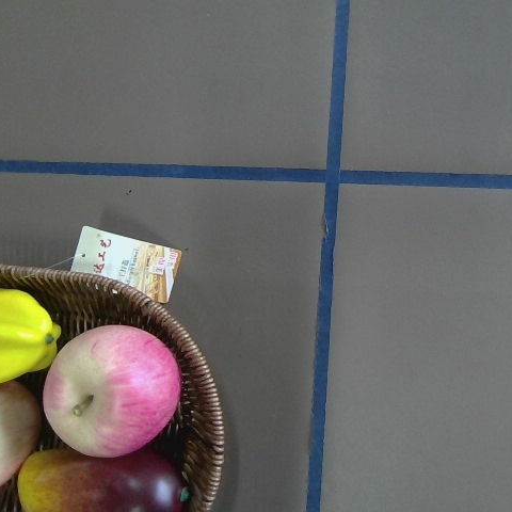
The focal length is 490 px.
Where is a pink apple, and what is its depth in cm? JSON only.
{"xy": [112, 381], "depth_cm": 29.5}
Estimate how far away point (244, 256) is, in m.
0.373
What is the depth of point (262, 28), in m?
0.375
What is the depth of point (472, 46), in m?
0.355
